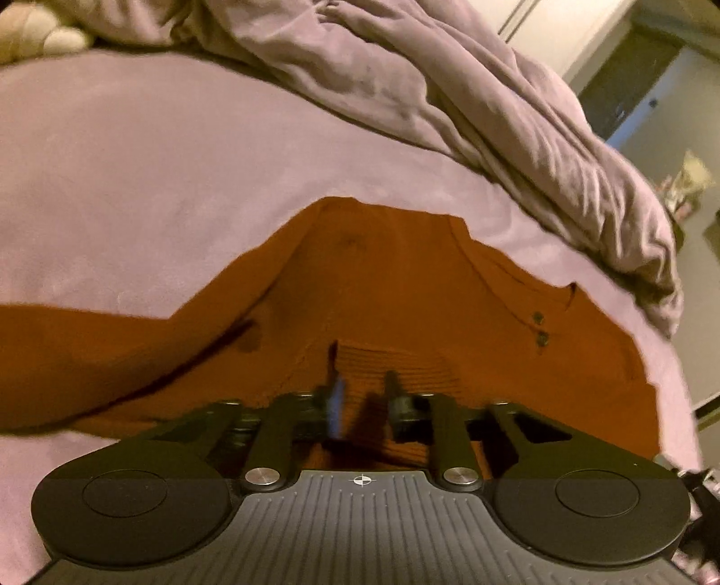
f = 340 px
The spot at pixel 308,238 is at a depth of 210mm.
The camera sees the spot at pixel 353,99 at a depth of 377mm.
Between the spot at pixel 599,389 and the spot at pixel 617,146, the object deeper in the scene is the spot at pixel 617,146.
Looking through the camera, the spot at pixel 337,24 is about 371mm away.
